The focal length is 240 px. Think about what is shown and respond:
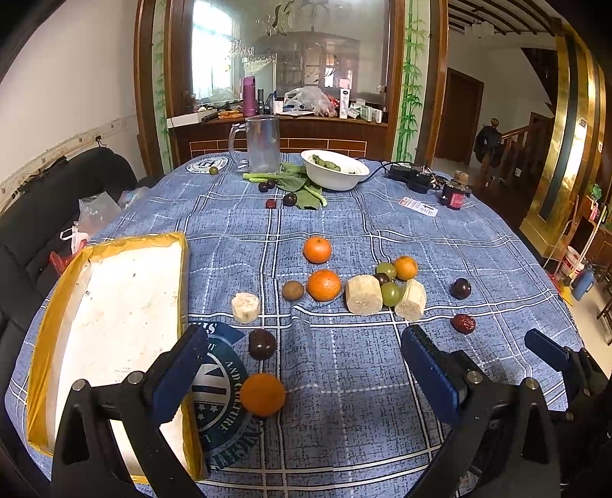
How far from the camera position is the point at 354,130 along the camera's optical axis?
103.5cm

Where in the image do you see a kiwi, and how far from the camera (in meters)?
(293, 290), 0.241 meters

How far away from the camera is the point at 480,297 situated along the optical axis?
25.7cm

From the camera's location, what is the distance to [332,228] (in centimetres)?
37.0

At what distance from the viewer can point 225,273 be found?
0.913 feet

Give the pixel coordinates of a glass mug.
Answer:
(262, 144)

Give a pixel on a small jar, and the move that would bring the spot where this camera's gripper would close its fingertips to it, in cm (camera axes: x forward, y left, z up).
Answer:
(453, 195), offset (32.3, -34.6, 17.9)

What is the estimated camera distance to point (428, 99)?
95.0 centimetres

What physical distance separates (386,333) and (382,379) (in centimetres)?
5.3

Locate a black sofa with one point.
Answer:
(46, 207)

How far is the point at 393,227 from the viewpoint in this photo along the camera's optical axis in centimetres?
37.6

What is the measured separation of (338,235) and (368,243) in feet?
0.159

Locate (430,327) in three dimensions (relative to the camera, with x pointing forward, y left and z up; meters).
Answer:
(0.226, -0.140, -0.076)

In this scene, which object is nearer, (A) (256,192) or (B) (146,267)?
(B) (146,267)

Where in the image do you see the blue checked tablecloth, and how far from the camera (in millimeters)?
(344, 383), 182 millimeters

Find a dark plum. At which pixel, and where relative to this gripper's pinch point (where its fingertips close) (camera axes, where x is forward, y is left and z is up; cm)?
(262, 344), offset (6.5, 3.7, -4.1)

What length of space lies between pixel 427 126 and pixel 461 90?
3.687 metres

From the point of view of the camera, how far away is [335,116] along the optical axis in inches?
39.84

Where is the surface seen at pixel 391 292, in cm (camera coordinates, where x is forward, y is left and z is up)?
(23.4, -9.1, -3.6)

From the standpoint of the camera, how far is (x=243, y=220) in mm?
375

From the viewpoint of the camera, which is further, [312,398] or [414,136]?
[414,136]

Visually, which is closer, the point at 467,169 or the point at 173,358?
the point at 173,358

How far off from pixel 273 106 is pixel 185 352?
1292 millimetres
